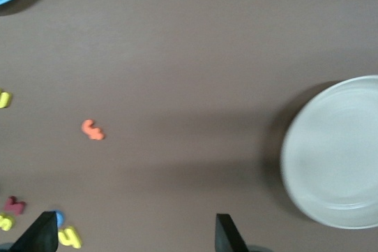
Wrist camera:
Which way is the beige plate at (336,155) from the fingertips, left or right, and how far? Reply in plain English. Measured left/right from the fingertips, the beige plate at (336,155) sits 250 mm to the right.
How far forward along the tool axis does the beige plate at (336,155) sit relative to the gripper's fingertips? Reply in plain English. Looking down the gripper's axis, the fingertips are behind the beige plate at (336,155) by 187 mm.
